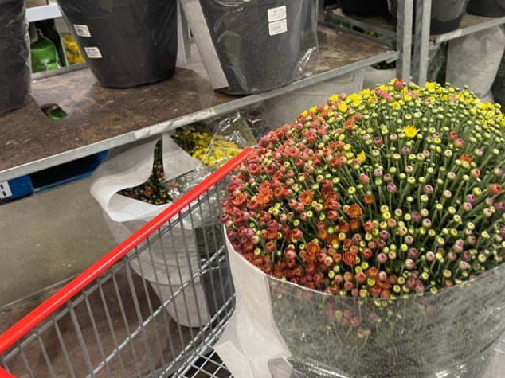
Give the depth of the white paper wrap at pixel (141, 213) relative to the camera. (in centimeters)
174.8

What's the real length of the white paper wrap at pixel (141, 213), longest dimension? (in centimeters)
49.2

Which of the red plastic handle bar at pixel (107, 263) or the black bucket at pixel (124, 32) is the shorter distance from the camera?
red plastic handle bar

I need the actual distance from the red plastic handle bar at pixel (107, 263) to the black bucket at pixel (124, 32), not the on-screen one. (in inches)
26.2

